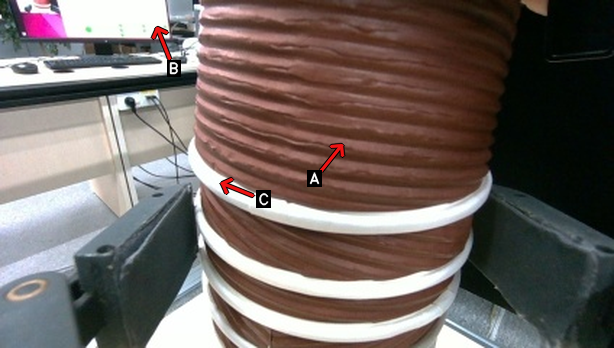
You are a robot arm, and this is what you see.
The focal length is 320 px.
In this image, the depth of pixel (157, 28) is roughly 1566 millimetres.
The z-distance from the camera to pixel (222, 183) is 62 millimetres.
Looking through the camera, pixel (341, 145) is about 54 millimetres away.
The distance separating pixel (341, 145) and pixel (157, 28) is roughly 1842 millimetres.
